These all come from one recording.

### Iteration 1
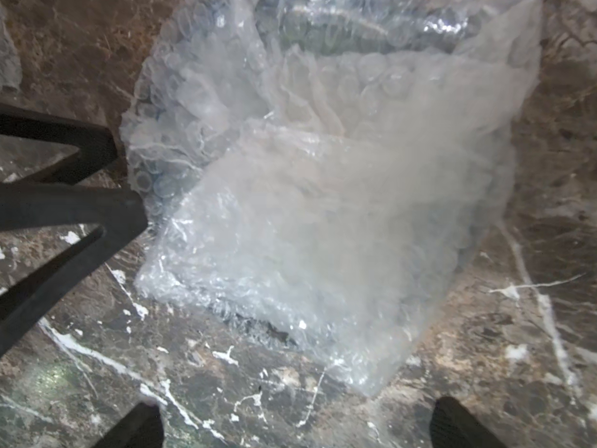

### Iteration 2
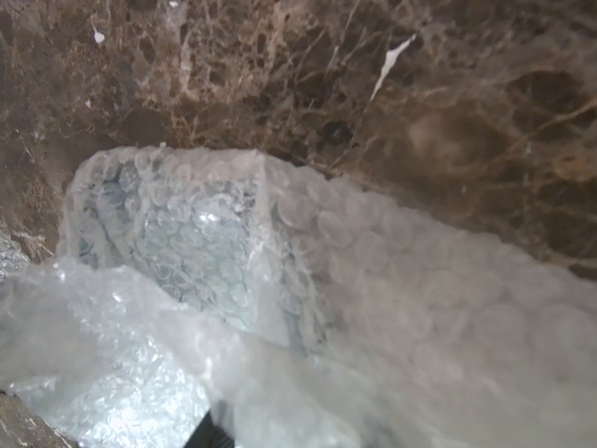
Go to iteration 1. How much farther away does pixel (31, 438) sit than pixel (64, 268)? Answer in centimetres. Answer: 12.4 centimetres
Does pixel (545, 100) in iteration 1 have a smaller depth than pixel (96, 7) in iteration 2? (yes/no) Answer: Yes
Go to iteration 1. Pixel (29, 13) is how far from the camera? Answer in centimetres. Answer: 16.9 centimetres
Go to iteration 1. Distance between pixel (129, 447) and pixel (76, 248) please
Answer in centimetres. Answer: 6.7 centimetres
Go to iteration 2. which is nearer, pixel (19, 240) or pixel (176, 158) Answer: Pixel (176, 158)
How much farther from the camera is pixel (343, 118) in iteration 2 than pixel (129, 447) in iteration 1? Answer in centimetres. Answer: 2.9 centimetres
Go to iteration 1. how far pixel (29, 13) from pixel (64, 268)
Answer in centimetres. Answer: 14.4 centimetres
